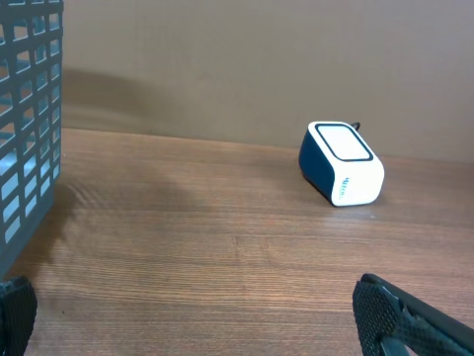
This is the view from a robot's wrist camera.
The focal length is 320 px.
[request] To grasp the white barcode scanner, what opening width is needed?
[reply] 120 millimetres
